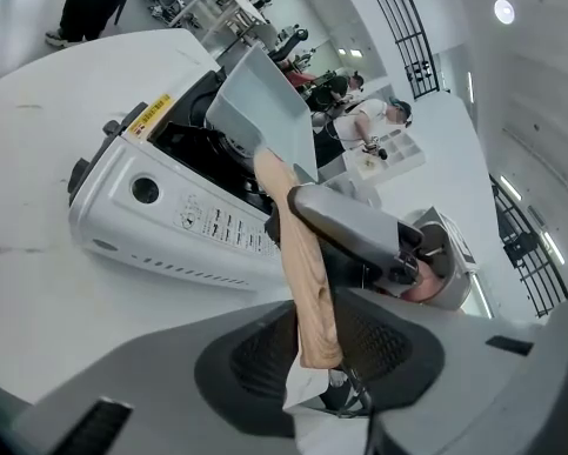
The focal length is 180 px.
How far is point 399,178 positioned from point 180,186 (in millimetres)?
3093

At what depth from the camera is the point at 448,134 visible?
1995mm

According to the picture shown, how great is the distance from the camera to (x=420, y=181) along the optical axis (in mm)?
2138

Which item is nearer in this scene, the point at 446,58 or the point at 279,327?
the point at 279,327

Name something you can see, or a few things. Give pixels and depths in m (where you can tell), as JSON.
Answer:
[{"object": "stove", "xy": [167, 211], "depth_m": 0.150}, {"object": "pan", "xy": [255, 111]}, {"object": "handle", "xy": [308, 281], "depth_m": 0.106}]

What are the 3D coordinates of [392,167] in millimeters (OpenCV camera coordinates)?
(1784, -982, 2480)

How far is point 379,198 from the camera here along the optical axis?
252.7 cm

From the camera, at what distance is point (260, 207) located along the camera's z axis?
0.851ft

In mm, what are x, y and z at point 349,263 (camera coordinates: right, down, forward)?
(46, 27, 121)

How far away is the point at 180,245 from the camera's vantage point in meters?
0.15

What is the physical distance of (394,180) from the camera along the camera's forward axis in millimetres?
2476

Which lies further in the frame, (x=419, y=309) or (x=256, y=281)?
(x=256, y=281)

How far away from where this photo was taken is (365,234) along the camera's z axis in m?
0.10

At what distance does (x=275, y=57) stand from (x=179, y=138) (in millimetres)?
2905

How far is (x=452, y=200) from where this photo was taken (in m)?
1.71

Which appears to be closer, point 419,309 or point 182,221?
point 419,309

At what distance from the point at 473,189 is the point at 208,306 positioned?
2.96m

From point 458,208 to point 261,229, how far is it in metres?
2.66
